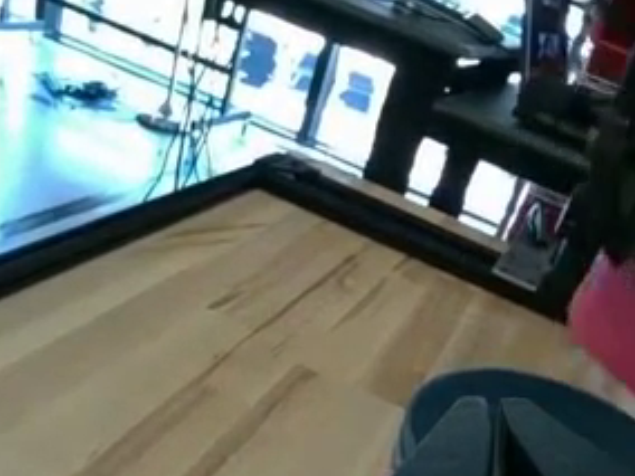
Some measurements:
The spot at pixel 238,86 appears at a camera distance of 359.0 centimetres.
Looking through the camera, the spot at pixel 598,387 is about 62.6 centimetres away.
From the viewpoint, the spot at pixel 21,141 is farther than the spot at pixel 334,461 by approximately 228.0 centimetres.
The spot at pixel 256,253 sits 67.9 centimetres from the camera.
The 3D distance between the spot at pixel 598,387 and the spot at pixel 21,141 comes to 249.4 centimetres.
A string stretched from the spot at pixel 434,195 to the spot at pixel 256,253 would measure 55.2 centimetres.
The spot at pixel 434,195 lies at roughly 116.7 centimetres from the camera.
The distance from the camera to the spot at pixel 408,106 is 112.0 centimetres.
